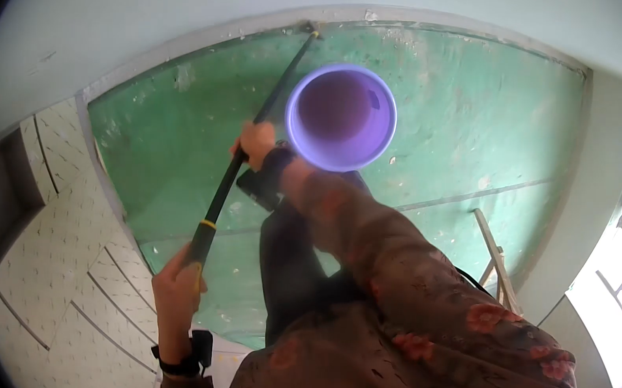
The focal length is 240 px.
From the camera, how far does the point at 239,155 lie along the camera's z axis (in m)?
0.420

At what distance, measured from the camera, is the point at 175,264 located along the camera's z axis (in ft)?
0.958

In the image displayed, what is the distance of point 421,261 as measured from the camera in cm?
21.4

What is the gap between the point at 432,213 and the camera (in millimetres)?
1205

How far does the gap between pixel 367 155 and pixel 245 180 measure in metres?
0.554

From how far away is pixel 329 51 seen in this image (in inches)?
32.57

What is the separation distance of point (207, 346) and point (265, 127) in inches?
15.48

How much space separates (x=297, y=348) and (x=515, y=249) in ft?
6.638

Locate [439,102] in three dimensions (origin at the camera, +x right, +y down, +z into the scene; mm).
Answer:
(574, -414, 928)

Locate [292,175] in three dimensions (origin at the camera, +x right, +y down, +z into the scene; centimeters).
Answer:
(-2.7, -2.7, 34.9)

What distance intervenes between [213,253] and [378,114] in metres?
1.260

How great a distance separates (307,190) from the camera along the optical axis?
32.8cm

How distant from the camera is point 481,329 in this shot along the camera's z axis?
0.405 feet

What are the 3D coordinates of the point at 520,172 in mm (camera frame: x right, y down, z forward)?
(1304, -127, 1100)

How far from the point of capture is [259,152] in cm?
38.7

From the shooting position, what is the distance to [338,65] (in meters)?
0.656
